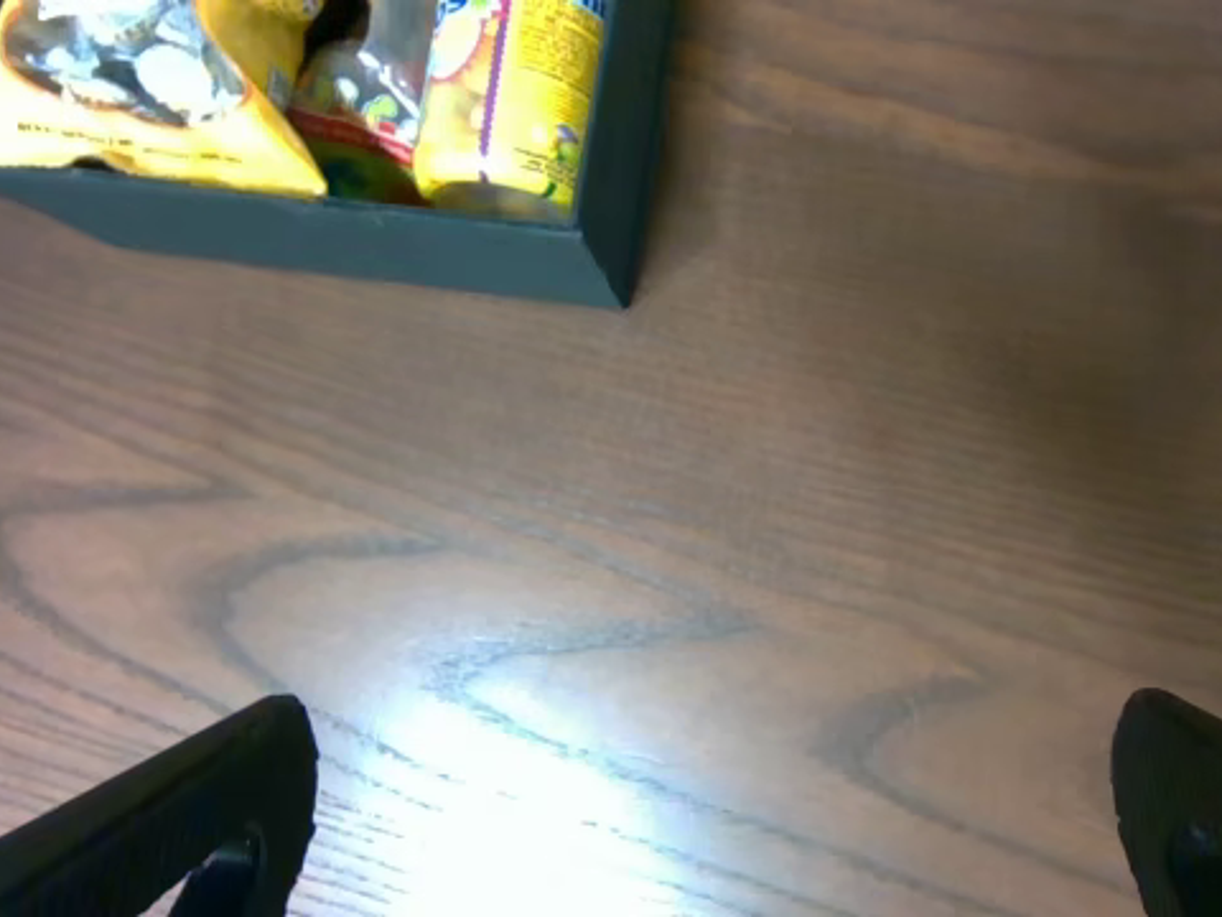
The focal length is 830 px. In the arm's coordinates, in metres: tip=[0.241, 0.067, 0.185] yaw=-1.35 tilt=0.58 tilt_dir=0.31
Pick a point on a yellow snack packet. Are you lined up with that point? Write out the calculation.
Yellow snack packet: at (136, 85)
Spot straight below the gripper: (738, 641)
Offset right in the picture ≈ -0.175 m
Offset up in the picture ≈ 0.163 m
Picture right, in the arm's axes = (cos(yaw), sin(yaw)) = (cos(-1.35), sin(-1.35)) = (0.219, -0.976)
Picture up, in the arm's axes = (-sin(yaw), cos(yaw)) = (0.976, 0.219)
Move = offset right * picture right + offset up * picture up = -0.175 * (0.219, -0.976) + 0.163 * (0.976, 0.219) = (0.121, 0.206) m
Target = tip + move = (0.241, 0.067) + (0.121, 0.206) = (0.362, 0.273) m
Distance to move = sqrt(0.121^2 + 0.206^2) = 0.239 m
Lined up (within 0.02 m)? 0.239 >= 0.02, so no
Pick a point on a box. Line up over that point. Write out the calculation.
Box: at (566, 263)
Spot straight below the gripper: (738, 641)
Offset right in the picture ≈ -0.052 m
Offset up in the picture ≈ 0.117 m
Picture right, in the arm's axes = (cos(yaw), sin(yaw)) = (cos(-1.35), sin(-1.35)) = (0.219, -0.976)
Picture up, in the arm's axes = (-sin(yaw), cos(yaw)) = (0.976, 0.219)
Move = offset right * picture right + offset up * picture up = -0.052 * (0.219, -0.976) + 0.117 * (0.976, 0.219) = (0.103, 0.076) m
Target = tip + move = (0.241, 0.067) + (0.103, 0.076) = (0.344, 0.143) m
Distance to move = sqrt(0.103^2 + 0.076^2) = 0.128 m
Lined up already (within 0.02 m)? 0.128 >= 0.02, so no
